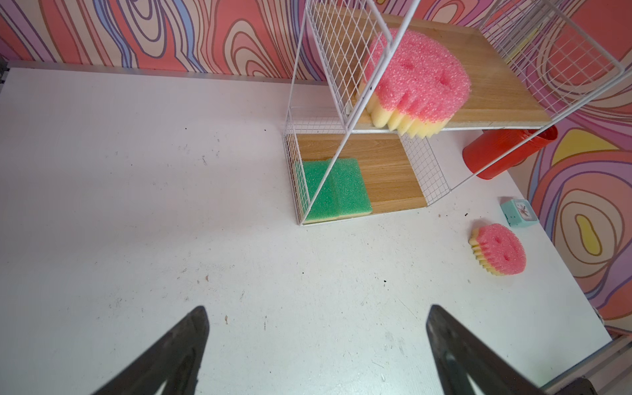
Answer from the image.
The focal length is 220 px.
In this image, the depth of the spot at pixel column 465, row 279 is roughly 452 millimeters.
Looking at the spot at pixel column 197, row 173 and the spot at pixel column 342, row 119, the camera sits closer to the spot at pixel column 342, row 119.
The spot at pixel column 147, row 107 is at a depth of 433 millimeters.
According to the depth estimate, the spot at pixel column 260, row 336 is 326 millimeters from the camera.
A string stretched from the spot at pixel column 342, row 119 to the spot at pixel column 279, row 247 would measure 246 millimeters.
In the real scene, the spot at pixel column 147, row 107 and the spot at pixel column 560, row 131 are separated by 969 millimeters, point to point.
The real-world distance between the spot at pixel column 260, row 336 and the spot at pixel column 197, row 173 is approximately 276 millimeters.
